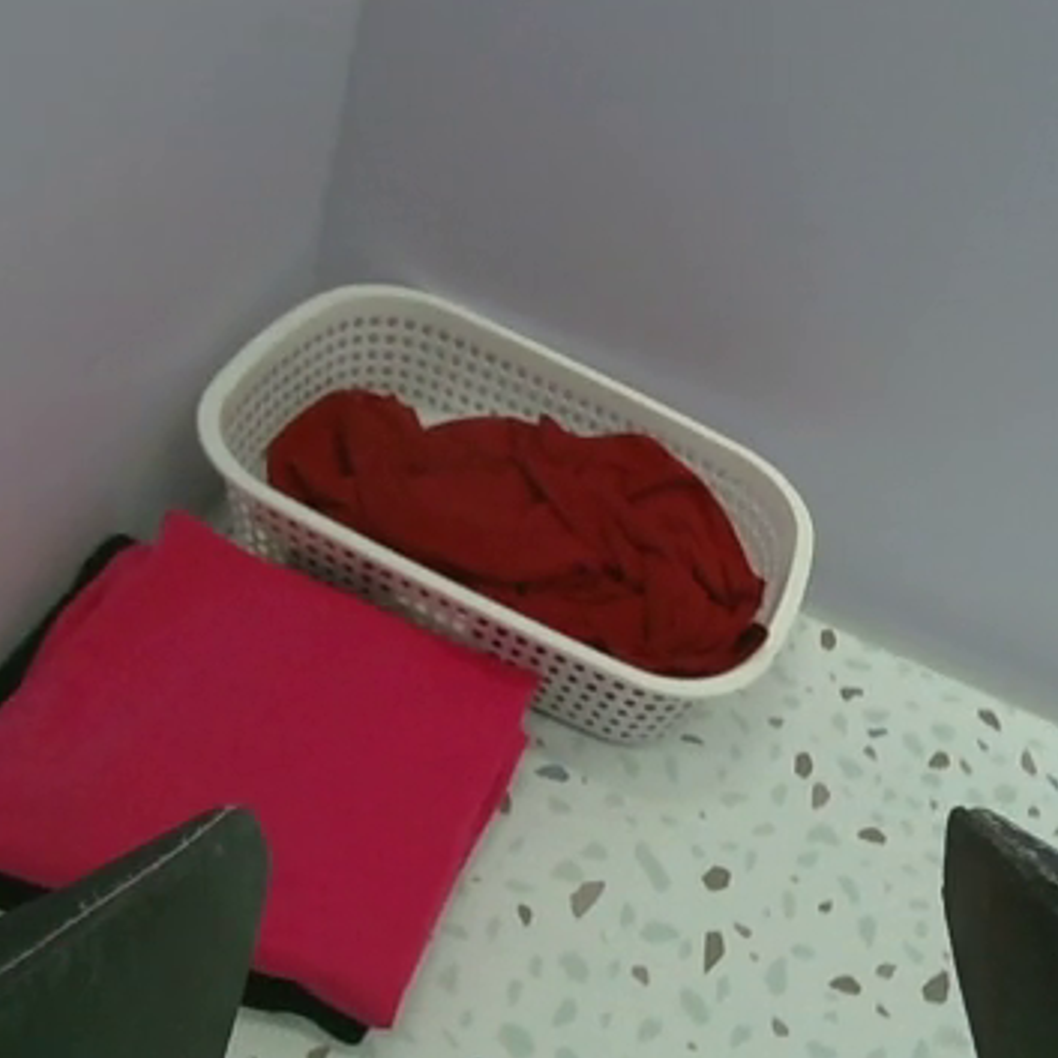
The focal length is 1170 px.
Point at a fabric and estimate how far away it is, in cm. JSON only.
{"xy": [594, 537], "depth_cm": 71.4}
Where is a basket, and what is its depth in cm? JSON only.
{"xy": [415, 346], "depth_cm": 78.0}
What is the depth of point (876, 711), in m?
0.792
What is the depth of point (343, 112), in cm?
70.9
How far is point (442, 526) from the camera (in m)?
0.692
